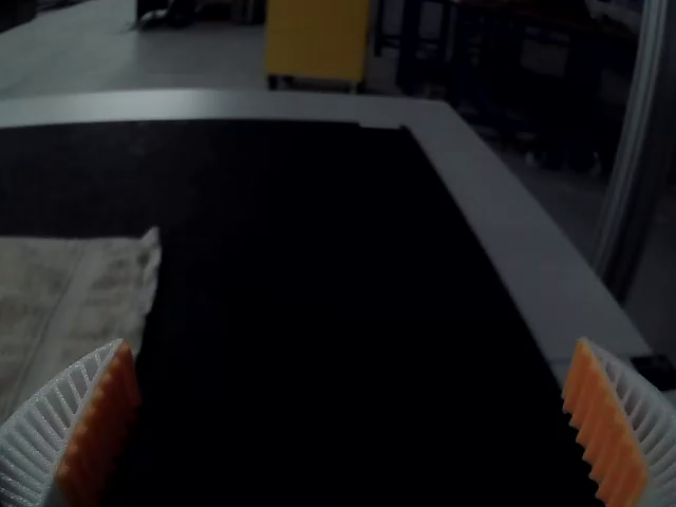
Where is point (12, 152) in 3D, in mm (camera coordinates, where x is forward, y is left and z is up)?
(712, 496, 169)

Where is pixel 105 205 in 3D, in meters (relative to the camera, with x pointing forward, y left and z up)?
(0.583, 0.262, 0.066)

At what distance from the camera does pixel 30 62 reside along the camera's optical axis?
14.318ft

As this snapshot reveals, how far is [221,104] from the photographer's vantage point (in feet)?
3.19

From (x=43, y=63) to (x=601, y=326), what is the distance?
5.20 metres

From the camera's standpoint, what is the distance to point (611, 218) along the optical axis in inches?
38.61

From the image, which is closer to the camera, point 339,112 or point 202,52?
point 339,112

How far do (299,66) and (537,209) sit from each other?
324.8 cm

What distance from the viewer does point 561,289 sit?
0.53m

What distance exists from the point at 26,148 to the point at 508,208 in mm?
684

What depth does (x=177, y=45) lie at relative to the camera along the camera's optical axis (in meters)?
4.89

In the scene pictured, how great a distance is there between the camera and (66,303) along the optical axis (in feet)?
1.38

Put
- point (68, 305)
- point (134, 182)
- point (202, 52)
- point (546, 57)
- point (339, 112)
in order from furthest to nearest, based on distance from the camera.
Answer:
point (202, 52) → point (546, 57) → point (339, 112) → point (134, 182) → point (68, 305)

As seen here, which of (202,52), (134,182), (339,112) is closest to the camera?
(134,182)

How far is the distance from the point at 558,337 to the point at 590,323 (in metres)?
0.05

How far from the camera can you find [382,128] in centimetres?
90.2

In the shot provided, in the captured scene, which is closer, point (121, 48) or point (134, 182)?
point (134, 182)

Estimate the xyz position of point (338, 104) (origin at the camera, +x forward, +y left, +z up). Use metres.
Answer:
(1.018, 0.013, 0.293)

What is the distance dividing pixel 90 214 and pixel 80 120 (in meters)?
0.40

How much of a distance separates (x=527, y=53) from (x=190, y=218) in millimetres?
3193

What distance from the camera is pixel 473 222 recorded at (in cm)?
63.8

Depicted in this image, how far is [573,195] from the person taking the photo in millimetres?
2886

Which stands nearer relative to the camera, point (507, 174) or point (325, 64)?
point (507, 174)
